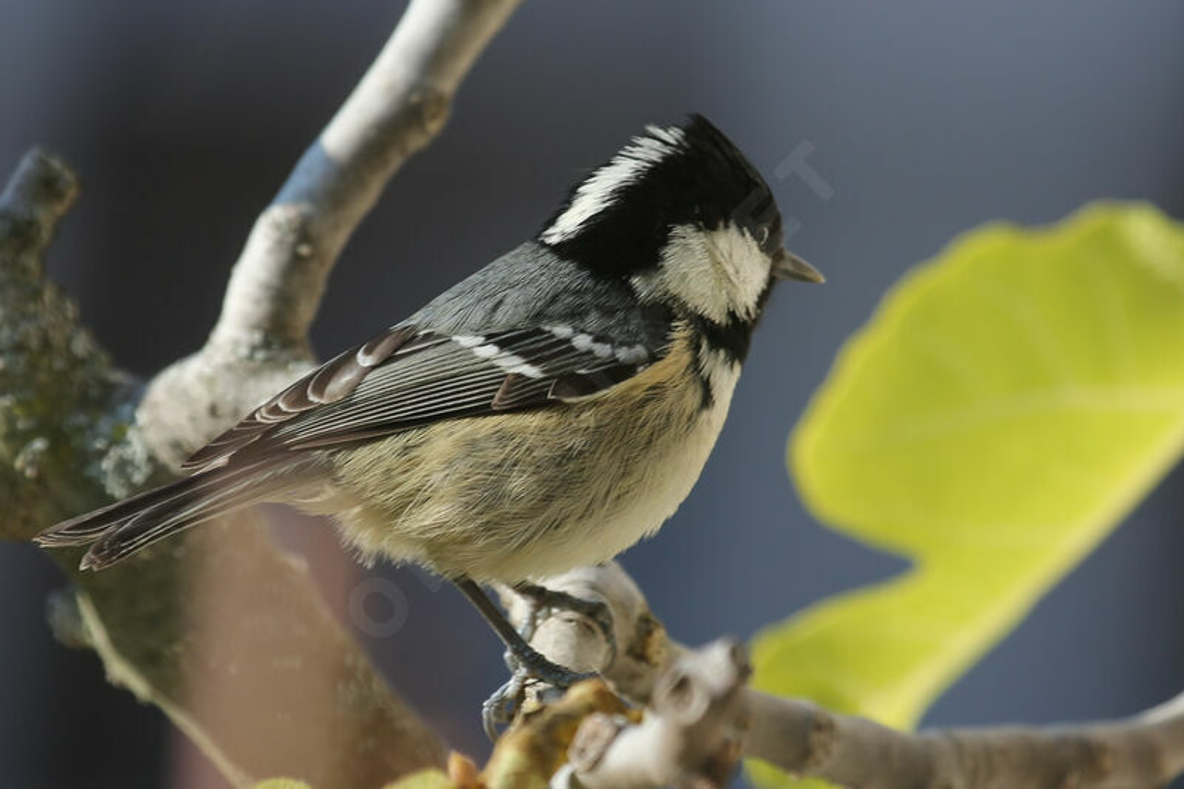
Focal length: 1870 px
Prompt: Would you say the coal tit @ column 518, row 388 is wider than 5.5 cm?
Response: No

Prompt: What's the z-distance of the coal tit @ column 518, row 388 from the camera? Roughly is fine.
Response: About 0.24 m.

